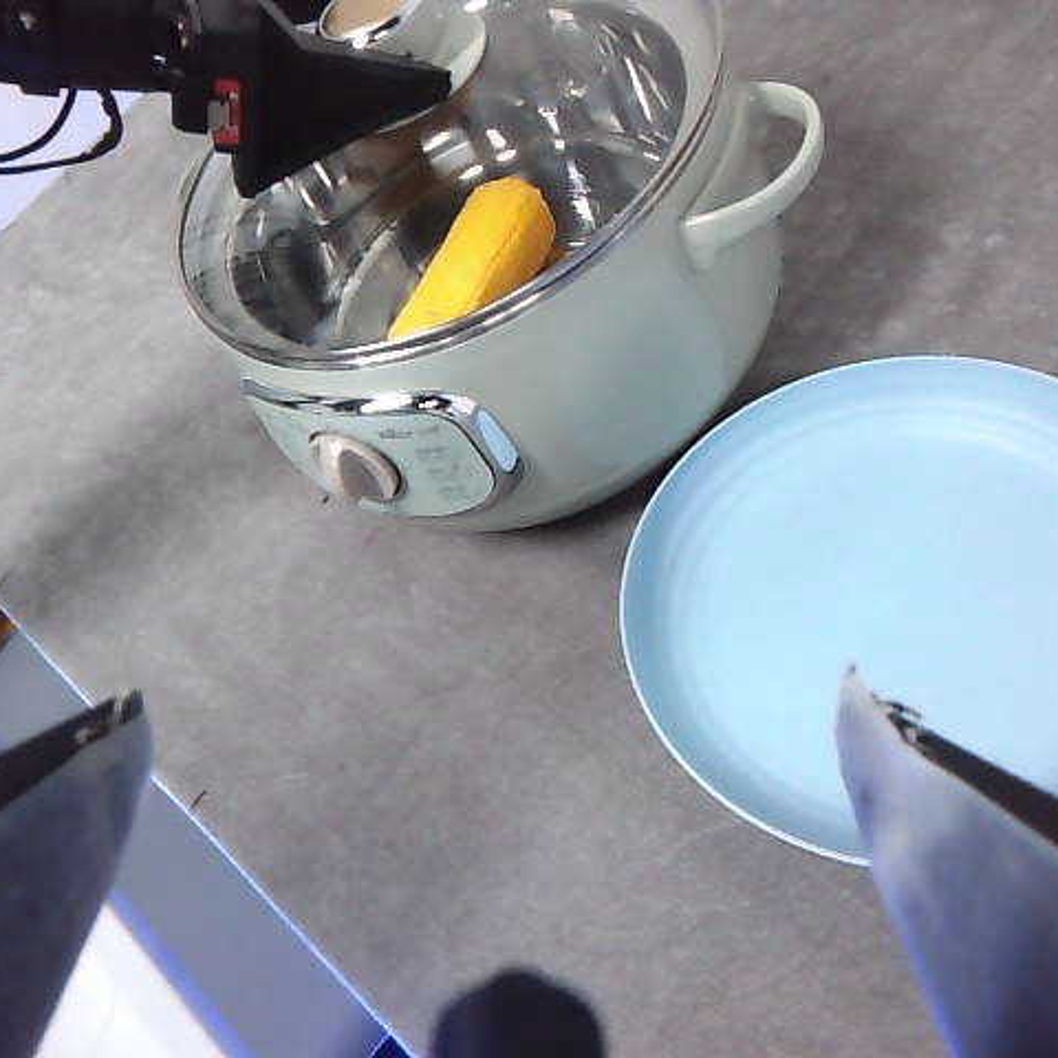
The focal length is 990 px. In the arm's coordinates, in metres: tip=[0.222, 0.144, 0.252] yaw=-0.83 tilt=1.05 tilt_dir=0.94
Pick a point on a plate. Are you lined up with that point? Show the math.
Plate: pixel (957, 527)
Where the gripper would land if lowered straight down: (742, 1042)
Error right in the picture ≈ 0.103 m
Error up in the picture ≈ 0.163 m
Picture right, in the arm's axes = (cos(yaw), sin(yaw)) = (cos(-0.83), sin(-0.83)) = (0.675, -0.738)
Picture up, in the arm's axes = (-sin(yaw), cos(yaw)) = (0.738, 0.675)
Move = error right * picture right + error up * picture up = 0.103 * (0.675, -0.738) + 0.163 * (0.738, 0.675) = (0.190, 0.034) m
New position = tip + move = (0.222, 0.144) + (0.190, 0.034) = (0.412, 0.178) m
Length of the move = sqrt(0.190^2 + 0.034^2) = 0.193 m
Lined up (within 0.02 m)? 0.193 >= 0.02, so no
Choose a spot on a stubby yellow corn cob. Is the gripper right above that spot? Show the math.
Stubby yellow corn cob: pixel (497, 243)
Where the gripper would land if lowered straight down: (742, 1042)
Error right in the picture ≈ -0.053 m
Error up in the picture ≈ 0.299 m
Picture right, in the arm's axes = (cos(yaw), sin(yaw)) = (cos(-0.83), sin(-0.83)) = (0.675, -0.738)
Picture up, in the arm's axes = (-sin(yaw), cos(yaw)) = (0.738, 0.675)
Move = error right * picture right + error up * picture up = -0.053 * (0.675, -0.738) + 0.299 * (0.738, 0.675) = (0.185, 0.241) m
New position = tip + move = (0.222, 0.144) + (0.185, 0.241) = (0.407, 0.385) m
Length of the move = sqrt(0.185^2 + 0.241^2) = 0.304 m
Lined up (within 0.02 m)? 0.304 >= 0.02, so no
